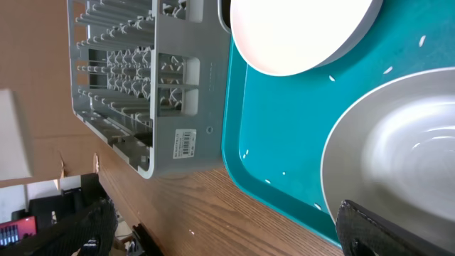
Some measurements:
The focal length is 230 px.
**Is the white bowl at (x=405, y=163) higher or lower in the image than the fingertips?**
The white bowl at (x=405, y=163) is higher in the image.

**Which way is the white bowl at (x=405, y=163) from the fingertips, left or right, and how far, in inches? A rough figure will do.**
About 5 in to the right, I think.

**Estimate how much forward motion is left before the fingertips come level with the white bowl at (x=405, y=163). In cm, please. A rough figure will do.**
6 cm along the approach axis.

